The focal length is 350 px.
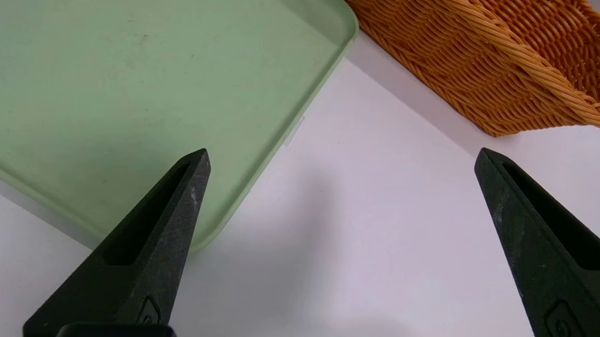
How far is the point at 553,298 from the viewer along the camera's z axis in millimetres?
75

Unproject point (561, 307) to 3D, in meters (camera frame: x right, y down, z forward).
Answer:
(0.057, 0.030, 0.072)

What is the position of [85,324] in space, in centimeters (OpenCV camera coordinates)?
(-3.5, 2.6, 5.8)

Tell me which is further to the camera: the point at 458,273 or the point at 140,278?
the point at 458,273

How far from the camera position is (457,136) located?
0.31 meters

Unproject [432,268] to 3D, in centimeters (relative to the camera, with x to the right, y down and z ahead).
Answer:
(8.9, 6.8, 23.0)

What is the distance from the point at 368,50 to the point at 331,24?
0.133 ft

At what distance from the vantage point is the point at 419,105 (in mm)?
305

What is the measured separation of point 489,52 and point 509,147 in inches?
4.85

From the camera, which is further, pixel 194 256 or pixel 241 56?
pixel 241 56

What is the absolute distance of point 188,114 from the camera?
8.21 inches

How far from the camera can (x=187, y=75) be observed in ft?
0.72

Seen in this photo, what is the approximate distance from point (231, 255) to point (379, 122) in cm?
15.7

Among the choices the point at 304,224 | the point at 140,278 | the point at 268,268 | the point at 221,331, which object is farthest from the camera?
the point at 304,224

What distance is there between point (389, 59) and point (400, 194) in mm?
137

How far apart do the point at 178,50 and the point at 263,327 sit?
0.17 meters

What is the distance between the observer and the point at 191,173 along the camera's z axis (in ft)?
0.34

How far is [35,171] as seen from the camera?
0.16 m

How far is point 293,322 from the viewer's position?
179 millimetres

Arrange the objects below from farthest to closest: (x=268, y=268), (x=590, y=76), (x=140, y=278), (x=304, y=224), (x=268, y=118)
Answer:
(x=590, y=76)
(x=268, y=118)
(x=304, y=224)
(x=268, y=268)
(x=140, y=278)

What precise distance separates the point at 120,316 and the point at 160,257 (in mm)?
19

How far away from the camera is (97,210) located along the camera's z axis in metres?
0.17

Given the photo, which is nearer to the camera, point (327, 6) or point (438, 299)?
point (438, 299)
